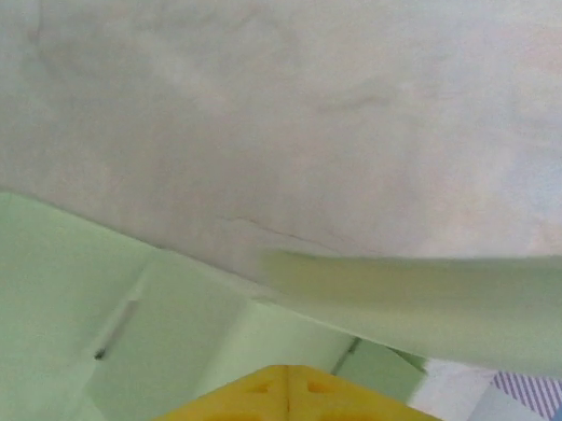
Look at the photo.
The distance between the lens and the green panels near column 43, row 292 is 10.6 centimetres.
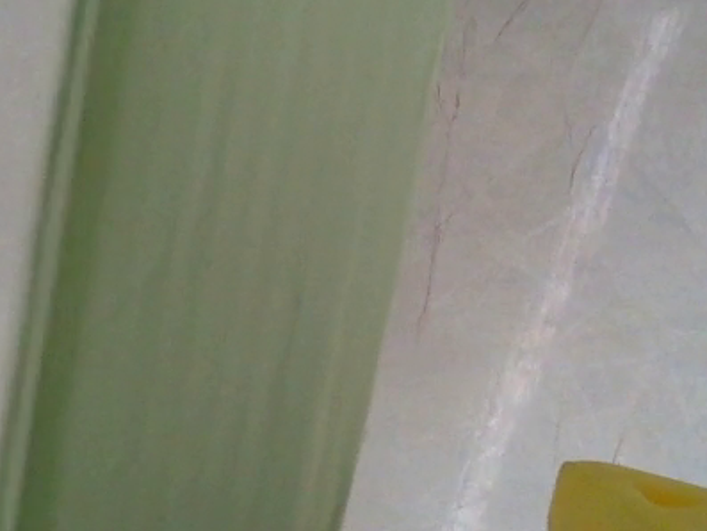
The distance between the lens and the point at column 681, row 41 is 18.7 centimetres.
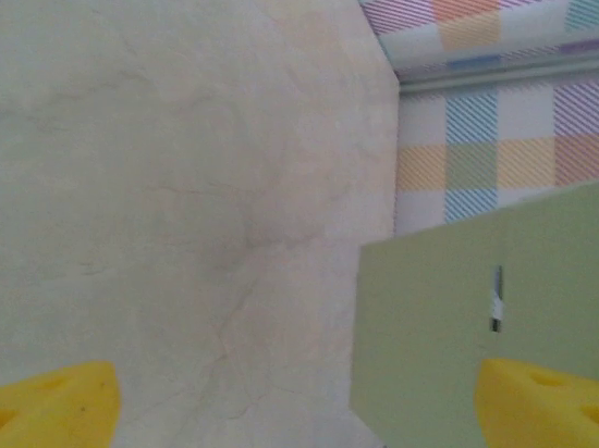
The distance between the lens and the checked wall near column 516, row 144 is 74.4 centimetres.
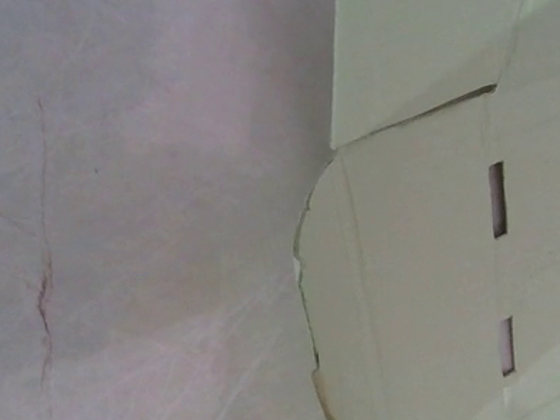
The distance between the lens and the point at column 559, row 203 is 15.8 centimetres.
